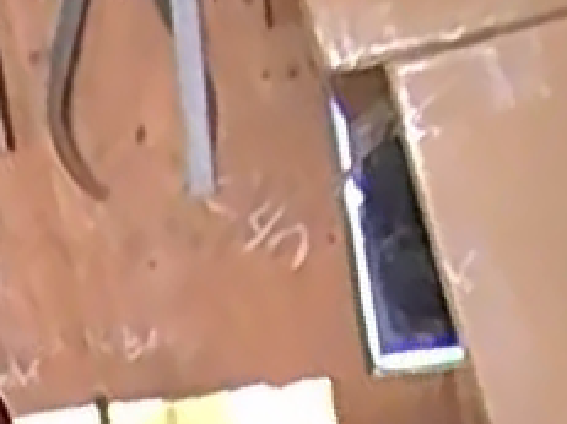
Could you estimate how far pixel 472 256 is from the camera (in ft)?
3.813

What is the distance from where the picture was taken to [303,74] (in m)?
1.854

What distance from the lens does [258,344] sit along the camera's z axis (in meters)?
1.936

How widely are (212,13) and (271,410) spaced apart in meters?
0.441

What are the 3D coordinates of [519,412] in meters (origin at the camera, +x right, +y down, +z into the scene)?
(0.164, 0.141, 1.217)

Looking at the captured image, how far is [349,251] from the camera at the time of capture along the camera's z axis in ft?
6.354

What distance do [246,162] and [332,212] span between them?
0.108 metres

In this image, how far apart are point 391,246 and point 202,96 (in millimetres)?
325

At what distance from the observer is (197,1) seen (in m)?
1.864

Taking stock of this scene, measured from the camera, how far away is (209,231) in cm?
192.8

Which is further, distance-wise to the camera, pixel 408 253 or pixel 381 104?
pixel 408 253

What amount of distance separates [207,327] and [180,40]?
31.8 centimetres

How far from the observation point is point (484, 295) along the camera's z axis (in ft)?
4.035

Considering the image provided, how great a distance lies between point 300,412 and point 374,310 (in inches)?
6.05

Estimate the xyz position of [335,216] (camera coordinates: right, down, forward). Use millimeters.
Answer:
(56, 5, 1909)

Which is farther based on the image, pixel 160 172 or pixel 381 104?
pixel 160 172

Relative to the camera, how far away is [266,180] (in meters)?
1.896

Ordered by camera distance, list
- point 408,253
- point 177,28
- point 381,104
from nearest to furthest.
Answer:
1. point 381,104
2. point 177,28
3. point 408,253

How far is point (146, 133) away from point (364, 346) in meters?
0.342

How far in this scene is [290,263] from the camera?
1.916 meters

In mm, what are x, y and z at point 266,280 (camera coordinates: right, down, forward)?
(-19, 76, 1930)

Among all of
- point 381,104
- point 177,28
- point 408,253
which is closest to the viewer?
point 381,104
